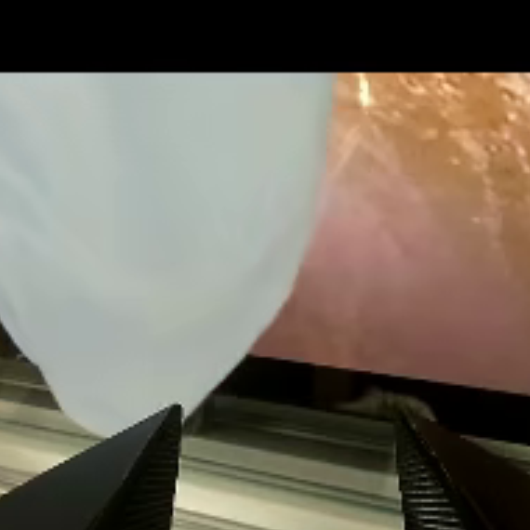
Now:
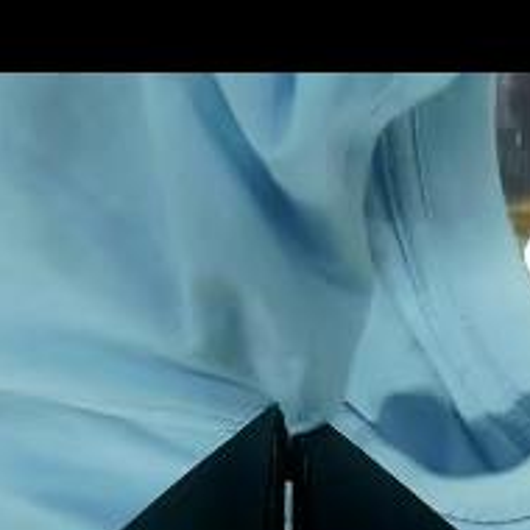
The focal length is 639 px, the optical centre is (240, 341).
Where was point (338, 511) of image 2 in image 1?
on the gripper
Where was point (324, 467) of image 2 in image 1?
on the gripper
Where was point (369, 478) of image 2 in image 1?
on the gripper
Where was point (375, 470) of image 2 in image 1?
on the gripper
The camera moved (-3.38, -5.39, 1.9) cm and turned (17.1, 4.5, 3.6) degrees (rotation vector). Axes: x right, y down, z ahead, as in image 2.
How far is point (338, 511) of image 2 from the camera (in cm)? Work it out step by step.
Same point in image 1: it moves with the camera, so can't triangulate
Depth: about 11.5 cm
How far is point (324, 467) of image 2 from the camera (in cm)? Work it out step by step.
Same point in image 1: it moves with the camera, so can't triangulate
Depth: about 13.3 cm
